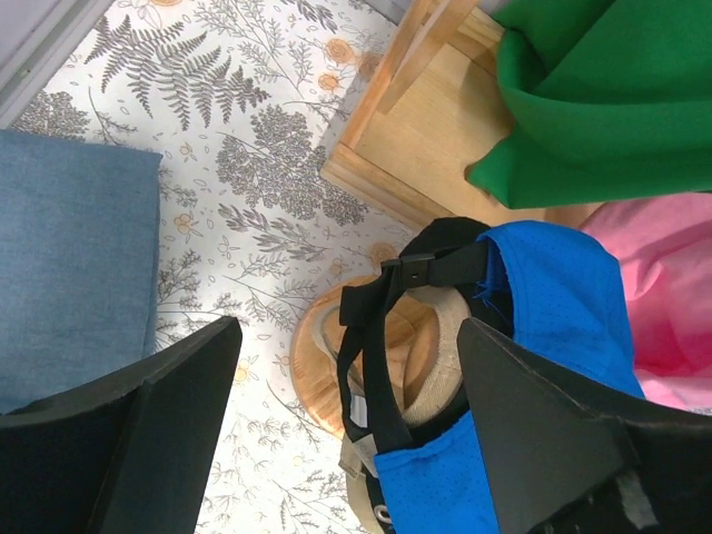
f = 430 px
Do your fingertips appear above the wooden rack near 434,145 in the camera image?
No.
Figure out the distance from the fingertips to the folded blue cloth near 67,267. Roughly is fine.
My estimate: 28cm.
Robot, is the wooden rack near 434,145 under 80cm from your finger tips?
yes
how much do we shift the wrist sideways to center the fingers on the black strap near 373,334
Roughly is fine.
Roughly 1cm right.
